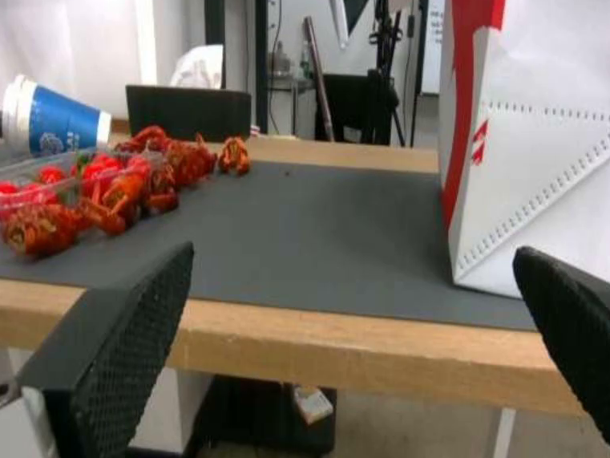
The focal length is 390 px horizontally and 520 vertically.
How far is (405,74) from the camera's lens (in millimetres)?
2615

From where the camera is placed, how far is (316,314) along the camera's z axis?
24.5 centimetres

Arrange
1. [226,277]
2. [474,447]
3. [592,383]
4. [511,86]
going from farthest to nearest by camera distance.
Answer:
1. [474,447]
2. [226,277]
3. [511,86]
4. [592,383]

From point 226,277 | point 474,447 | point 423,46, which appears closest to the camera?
point 226,277

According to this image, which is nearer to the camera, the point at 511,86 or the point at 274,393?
the point at 511,86

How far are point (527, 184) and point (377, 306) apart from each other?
11.5 cm

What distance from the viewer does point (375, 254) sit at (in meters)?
0.326

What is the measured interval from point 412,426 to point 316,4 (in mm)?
2338

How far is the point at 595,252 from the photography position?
9.62 inches

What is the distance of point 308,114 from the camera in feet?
8.452

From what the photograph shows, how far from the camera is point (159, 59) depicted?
0.894 m

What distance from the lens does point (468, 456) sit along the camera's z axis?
125.3 cm

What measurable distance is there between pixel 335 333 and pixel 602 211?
7.14 inches

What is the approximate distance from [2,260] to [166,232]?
0.385 ft

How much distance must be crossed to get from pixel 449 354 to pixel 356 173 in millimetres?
403

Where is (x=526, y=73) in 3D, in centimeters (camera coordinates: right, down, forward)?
(13.7, -7.2, 23.6)

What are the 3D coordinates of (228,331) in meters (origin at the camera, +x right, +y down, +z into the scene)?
(-0.045, 0.046, 0.228)

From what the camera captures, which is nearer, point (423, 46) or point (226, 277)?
point (226, 277)

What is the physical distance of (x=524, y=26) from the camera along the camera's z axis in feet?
0.758

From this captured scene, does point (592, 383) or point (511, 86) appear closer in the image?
point (592, 383)

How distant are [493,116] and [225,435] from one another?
119.1 cm

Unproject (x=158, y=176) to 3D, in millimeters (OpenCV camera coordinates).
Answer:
(-157, -41, 423)

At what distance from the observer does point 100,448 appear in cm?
7.4
